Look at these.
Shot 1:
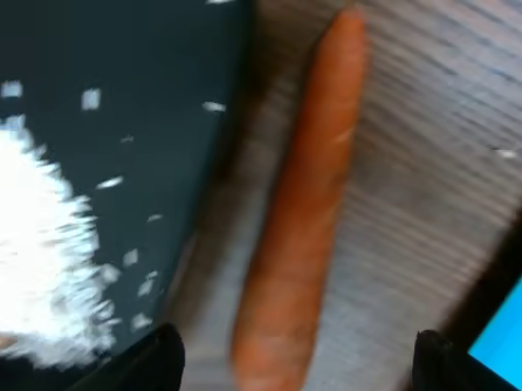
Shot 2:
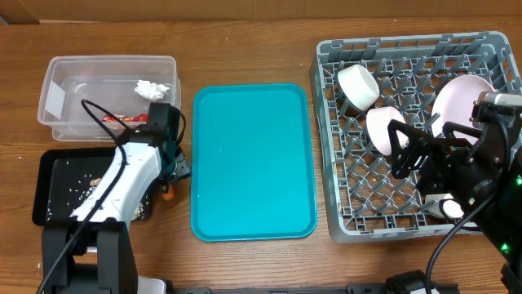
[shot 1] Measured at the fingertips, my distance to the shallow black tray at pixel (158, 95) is nine centimetres.
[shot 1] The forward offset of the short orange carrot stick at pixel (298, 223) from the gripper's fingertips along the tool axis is four centimetres.
